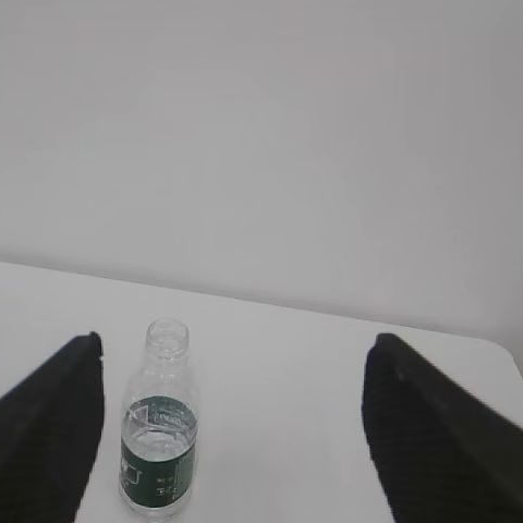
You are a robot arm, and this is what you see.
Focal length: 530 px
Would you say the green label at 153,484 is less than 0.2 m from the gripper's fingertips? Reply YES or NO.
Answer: NO
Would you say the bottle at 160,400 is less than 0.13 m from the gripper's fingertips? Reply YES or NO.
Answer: NO
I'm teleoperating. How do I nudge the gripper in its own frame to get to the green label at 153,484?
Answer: 0.055 m left, then 0.251 m down, then 0.186 m forward
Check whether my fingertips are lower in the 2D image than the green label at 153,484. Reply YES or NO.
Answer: NO
